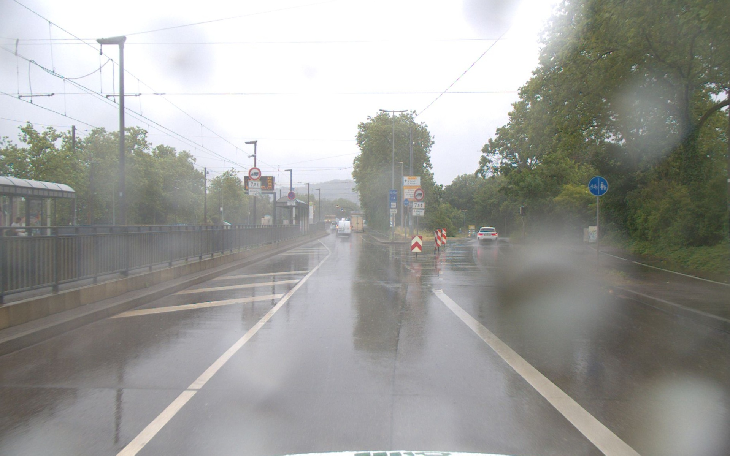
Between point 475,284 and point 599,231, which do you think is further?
point 599,231

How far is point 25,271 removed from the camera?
8.46 m

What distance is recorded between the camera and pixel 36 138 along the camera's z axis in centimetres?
6024

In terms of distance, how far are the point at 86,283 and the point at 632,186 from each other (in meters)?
34.2

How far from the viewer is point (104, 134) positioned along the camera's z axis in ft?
233

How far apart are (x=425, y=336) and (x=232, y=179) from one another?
11390mm

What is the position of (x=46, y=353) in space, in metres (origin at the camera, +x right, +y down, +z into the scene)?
(-3.82, 1.45, 7.24)

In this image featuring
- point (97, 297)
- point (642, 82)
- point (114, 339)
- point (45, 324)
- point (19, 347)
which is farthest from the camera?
point (642, 82)

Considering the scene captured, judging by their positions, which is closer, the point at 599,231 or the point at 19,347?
the point at 19,347

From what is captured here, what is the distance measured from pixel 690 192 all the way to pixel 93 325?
23018mm

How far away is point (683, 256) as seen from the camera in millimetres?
22607

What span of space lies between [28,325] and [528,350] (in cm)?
633

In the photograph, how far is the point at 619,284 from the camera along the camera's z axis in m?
15.4

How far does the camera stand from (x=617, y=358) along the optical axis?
727 centimetres

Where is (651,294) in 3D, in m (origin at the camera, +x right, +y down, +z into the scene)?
(6.03, 1.44, 13.22)

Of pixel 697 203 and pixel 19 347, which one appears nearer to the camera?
pixel 19 347

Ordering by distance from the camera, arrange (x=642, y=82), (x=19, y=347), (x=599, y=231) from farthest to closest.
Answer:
1. (x=599, y=231)
2. (x=642, y=82)
3. (x=19, y=347)

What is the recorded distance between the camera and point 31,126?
196ft

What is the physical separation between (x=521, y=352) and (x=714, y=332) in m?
3.92

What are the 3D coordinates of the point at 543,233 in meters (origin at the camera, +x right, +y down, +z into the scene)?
(15.53, 0.79, 55.34)

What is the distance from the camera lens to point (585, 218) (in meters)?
54.3

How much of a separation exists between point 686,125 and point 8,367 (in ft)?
81.3

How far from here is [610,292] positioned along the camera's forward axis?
1497 cm
